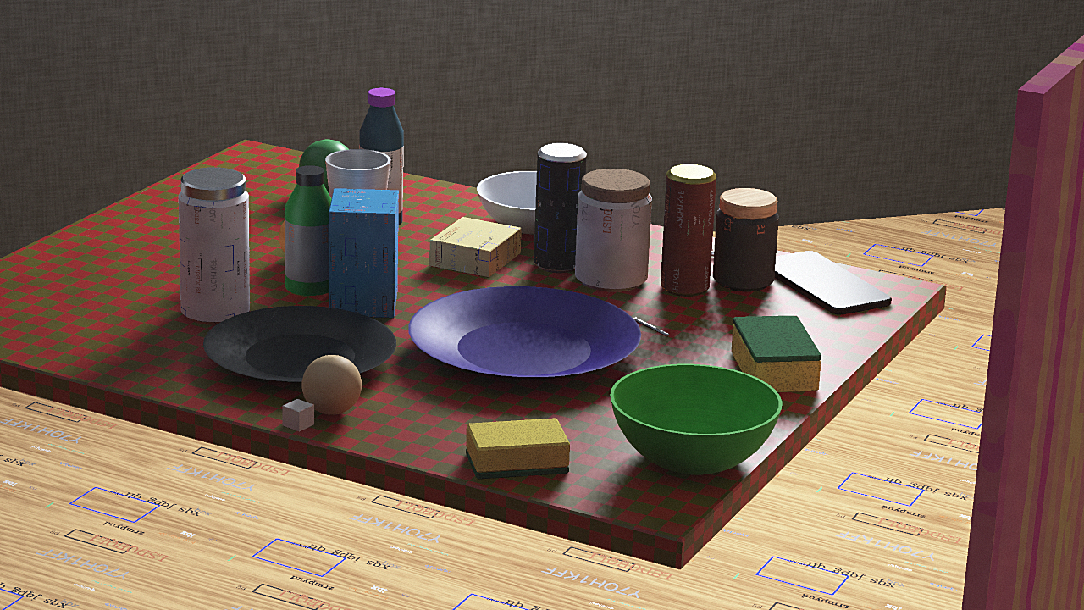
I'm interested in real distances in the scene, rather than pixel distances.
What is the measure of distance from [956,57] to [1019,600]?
11.622 feet

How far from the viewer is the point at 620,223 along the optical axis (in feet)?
8.86

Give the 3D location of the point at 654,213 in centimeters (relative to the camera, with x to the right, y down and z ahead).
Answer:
(24.3, -19.7, 551.8)

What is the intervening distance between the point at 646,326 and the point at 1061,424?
0.57 meters

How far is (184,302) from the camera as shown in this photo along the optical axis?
2.62 metres

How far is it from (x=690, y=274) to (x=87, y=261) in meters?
0.65

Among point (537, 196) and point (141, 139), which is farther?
point (141, 139)

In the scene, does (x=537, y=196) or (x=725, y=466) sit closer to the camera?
(x=725, y=466)

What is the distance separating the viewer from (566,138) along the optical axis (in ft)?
17.67

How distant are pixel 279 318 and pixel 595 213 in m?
0.36

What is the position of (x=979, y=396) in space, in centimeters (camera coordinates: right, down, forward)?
(82.4, 17.3, 480.6)

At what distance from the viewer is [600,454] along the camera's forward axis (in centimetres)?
236.4

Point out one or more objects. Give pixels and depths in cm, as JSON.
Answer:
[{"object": "box", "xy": [363, 251], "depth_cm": 262.1}]

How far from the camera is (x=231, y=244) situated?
8.477ft

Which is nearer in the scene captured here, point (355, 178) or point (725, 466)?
point (725, 466)

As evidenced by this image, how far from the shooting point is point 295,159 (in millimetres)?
3100

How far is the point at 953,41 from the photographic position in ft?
18.32

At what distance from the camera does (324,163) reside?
2942 mm
